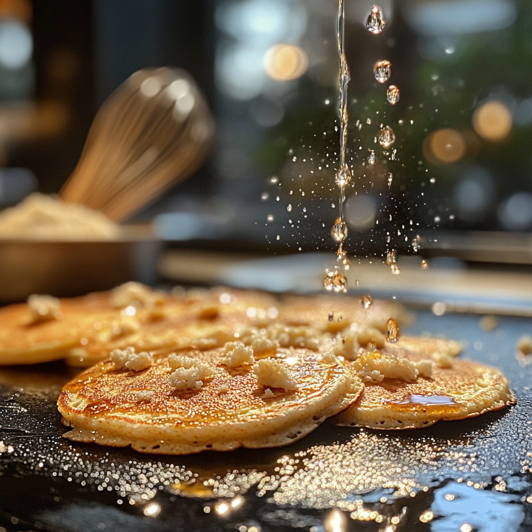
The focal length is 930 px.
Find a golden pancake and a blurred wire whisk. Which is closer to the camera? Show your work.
Golden pancake: pixel (206, 405), depth ≈ 30.5 cm
Blurred wire whisk: pixel (141, 143), depth ≈ 64.9 cm
Compare the depths: 30.5 < 64.9
Closer to the camera: golden pancake
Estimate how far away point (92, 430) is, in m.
0.30
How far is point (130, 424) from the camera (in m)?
0.30
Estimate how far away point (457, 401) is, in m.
0.32
